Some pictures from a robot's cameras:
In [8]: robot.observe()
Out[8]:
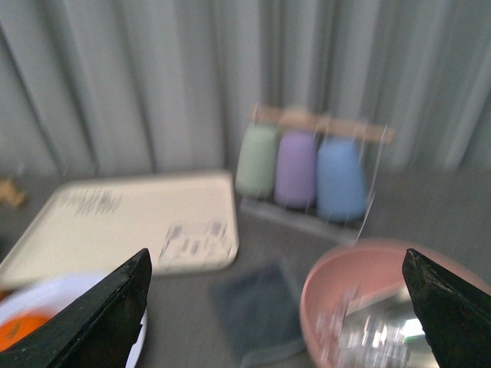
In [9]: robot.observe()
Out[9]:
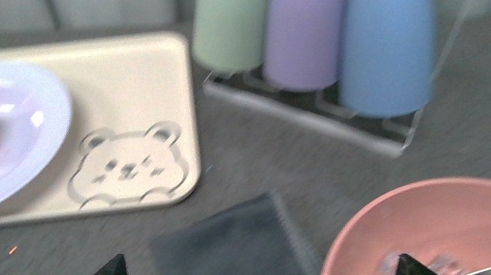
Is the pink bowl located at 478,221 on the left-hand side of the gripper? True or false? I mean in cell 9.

false

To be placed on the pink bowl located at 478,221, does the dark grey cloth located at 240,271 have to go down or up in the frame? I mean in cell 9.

up

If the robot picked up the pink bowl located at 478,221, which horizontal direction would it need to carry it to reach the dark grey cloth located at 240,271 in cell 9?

left

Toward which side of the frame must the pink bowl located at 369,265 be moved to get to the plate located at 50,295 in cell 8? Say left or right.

left

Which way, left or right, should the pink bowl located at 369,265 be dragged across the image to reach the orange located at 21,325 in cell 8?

left

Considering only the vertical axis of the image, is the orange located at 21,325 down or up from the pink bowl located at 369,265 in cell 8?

down

